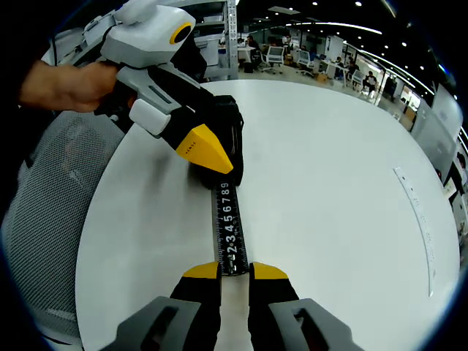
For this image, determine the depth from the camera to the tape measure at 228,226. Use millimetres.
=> I'd estimate 127 mm.
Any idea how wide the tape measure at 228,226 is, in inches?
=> I'd say 0.9 in.
